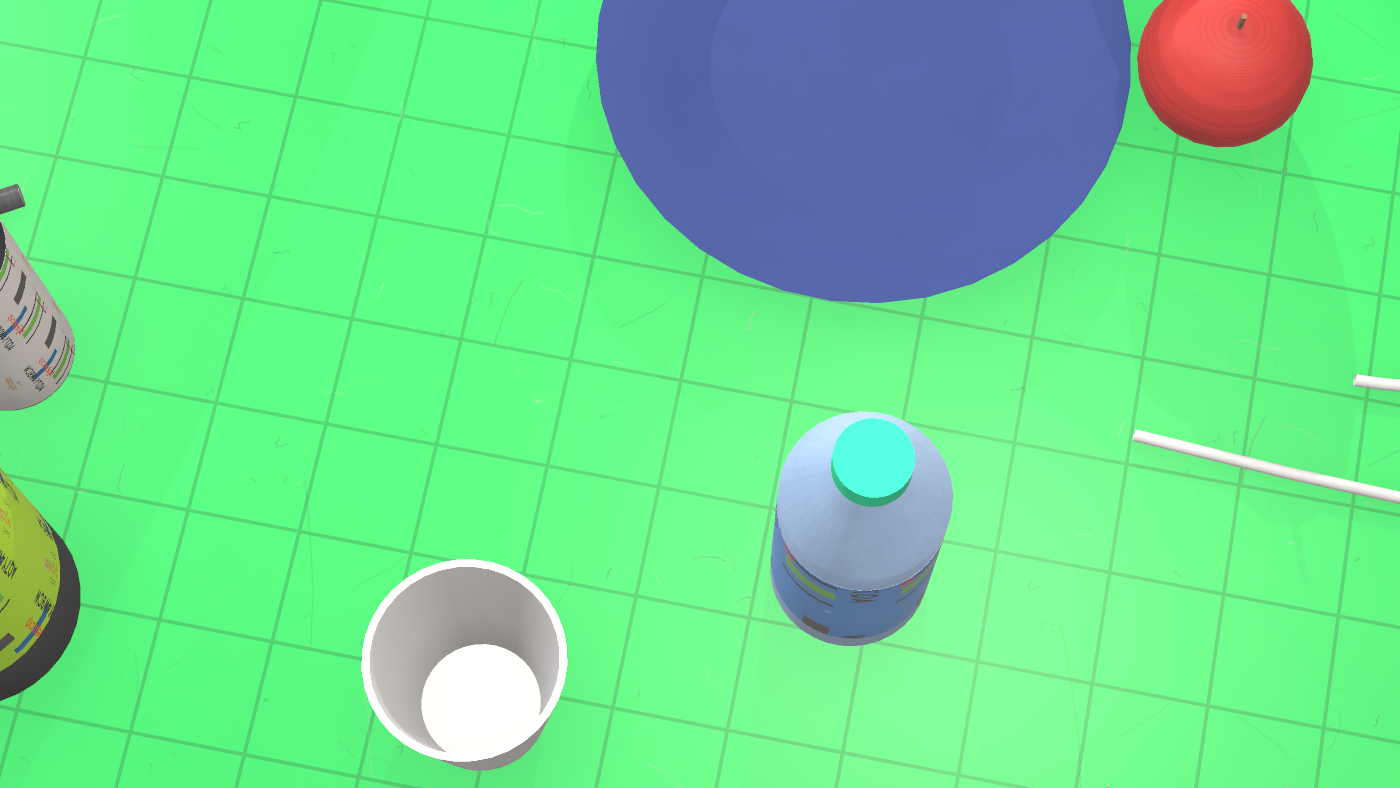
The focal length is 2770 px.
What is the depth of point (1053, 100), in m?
1.218
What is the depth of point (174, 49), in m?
1.236
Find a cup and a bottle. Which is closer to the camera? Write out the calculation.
Cup: at (465, 663), depth ≈ 114.9 cm
Bottle: at (858, 527), depth ≈ 102.6 cm
Comparison: 102.6 < 114.9
Closer to the camera: bottle
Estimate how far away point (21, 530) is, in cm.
105.9
